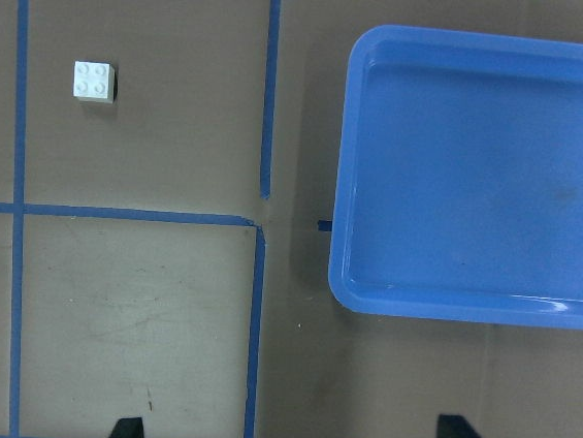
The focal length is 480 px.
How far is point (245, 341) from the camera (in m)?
0.486
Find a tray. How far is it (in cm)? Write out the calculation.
Location: (457, 216)
Edge pixels: (454, 319), (476, 34)
Span in pixels = sqrt((476 - 454)**2 + (319 - 34)**2) = 286 px
Real span ~ 26.0 cm
Distance from the camera = focal length * real span / span in pixels = 480 * 26.0 / 286 = 43.6 cm
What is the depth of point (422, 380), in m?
0.492
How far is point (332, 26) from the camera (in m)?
0.458
